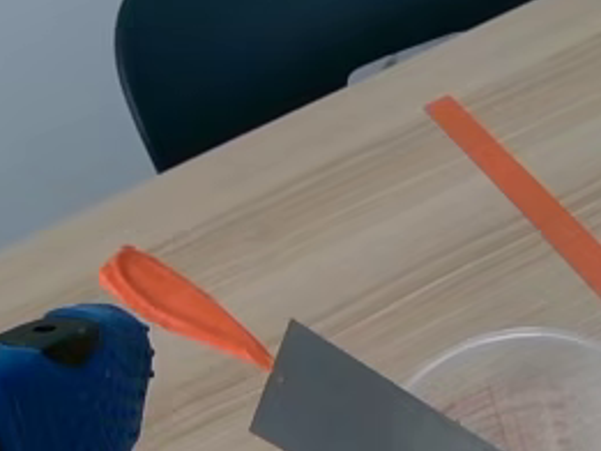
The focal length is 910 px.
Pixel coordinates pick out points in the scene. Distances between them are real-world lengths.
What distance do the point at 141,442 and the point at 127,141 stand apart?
3.103ft

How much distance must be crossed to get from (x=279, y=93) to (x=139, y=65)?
107 millimetres

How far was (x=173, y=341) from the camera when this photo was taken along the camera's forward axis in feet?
1.63

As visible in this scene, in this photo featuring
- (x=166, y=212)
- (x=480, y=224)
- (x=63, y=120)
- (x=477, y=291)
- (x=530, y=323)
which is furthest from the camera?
(x=63, y=120)

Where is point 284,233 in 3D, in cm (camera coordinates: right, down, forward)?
(-0.9, 0.6, 53.9)

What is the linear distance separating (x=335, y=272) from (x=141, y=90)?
281mm

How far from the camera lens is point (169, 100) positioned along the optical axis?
0.72 m

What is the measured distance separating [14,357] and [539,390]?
248 millimetres

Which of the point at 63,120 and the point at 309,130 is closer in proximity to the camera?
the point at 309,130

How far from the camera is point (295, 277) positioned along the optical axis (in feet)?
1.66

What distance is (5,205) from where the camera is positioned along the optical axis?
1197 millimetres

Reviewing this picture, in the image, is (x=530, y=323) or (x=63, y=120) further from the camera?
(x=63, y=120)

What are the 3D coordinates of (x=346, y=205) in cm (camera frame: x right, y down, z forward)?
(2.8, -1.1, 54.2)

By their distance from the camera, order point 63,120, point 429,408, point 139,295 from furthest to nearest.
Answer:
1. point 63,120
2. point 429,408
3. point 139,295

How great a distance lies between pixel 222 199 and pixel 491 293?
0.678ft

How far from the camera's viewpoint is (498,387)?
314 mm

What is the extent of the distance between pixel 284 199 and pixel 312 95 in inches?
8.09

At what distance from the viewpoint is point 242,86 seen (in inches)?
28.65

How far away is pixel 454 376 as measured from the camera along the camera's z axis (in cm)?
31.0

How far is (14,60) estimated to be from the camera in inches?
46.59

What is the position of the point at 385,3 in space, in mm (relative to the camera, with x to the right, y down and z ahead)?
(69, -173, 742)

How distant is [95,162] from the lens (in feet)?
4.29
